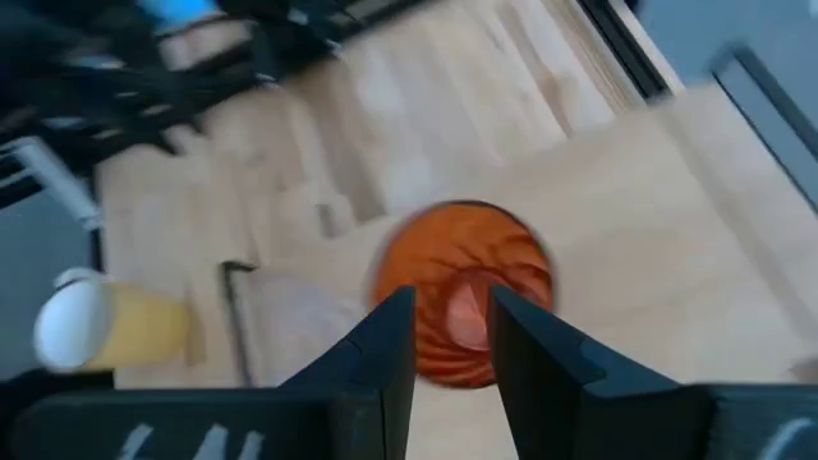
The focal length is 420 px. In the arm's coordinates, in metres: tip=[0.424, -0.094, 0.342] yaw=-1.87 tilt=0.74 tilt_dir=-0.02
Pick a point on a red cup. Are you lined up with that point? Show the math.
Red cup: pixel (463, 288)
Going straight down, the gripper lands at: (508, 360)
Offset right in the picture ≈ -0.010 m
Offset up in the picture ≈ 0.022 m
Picture right, in the arm's axes = (cos(yaw), sin(yaw)) = (cos(-1.87), sin(-1.87)) = (-0.295, -0.956)
Picture up, in the arm's axes = (-sin(yaw), cos(yaw)) = (0.956, -0.295)
Move = offset right * picture right + offset up * picture up = -0.010 * (-0.295, -0.956) + 0.022 * (0.956, -0.295) = (0.024, 0.003) m
Target = tip + move = (0.424, -0.094) + (0.024, 0.003) = (0.448, -0.091) m
Distance to move = sqrt(0.024^2 + 0.003^2) = 0.024 m
Lined up (within 0.02 m)? 0.024 >= 0.02, so no
